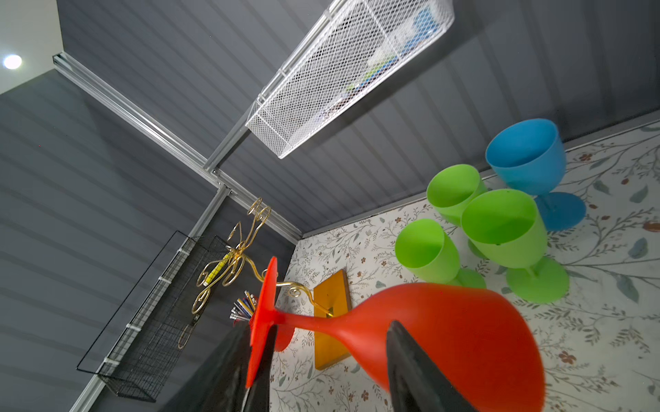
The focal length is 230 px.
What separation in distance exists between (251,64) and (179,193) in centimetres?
49.6

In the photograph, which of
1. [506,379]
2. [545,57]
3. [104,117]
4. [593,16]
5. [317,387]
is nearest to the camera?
[506,379]

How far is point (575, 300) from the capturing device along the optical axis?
325mm

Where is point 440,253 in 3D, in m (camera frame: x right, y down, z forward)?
(0.176, 0.070, 0.330)

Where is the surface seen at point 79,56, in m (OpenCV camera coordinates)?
(-0.684, -0.391, 0.663)

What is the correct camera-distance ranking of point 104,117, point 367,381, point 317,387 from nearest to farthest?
point 367,381 → point 317,387 → point 104,117

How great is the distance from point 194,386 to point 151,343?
78.3cm

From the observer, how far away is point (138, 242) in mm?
686

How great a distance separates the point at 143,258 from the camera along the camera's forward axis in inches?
26.90

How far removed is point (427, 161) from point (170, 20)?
2.210 ft

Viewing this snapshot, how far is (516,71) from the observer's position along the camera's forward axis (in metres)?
0.407

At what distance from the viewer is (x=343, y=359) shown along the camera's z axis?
534 mm

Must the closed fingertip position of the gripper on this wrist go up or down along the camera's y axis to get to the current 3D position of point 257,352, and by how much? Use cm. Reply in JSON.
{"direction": "down", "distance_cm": 4.0}

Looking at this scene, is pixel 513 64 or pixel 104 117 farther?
pixel 104 117

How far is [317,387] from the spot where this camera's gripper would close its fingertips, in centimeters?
57.6

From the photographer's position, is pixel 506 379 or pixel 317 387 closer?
pixel 506 379

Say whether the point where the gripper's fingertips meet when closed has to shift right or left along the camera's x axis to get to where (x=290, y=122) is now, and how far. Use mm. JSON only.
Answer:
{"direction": "left", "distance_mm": 56}

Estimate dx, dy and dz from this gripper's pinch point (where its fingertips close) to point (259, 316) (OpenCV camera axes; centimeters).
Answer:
(-3.7, 1.9, 5.4)

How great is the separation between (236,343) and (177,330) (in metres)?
0.782

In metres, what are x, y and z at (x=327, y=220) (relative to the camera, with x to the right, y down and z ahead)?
(0.040, 0.074, 0.935)

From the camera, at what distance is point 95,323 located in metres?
0.582

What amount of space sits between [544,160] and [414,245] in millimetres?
205

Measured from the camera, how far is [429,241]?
405mm

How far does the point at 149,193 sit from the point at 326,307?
0.645 meters

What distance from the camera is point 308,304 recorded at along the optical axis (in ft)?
2.415

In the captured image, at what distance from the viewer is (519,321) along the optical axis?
0.145 meters

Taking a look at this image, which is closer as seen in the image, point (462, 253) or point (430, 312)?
point (430, 312)
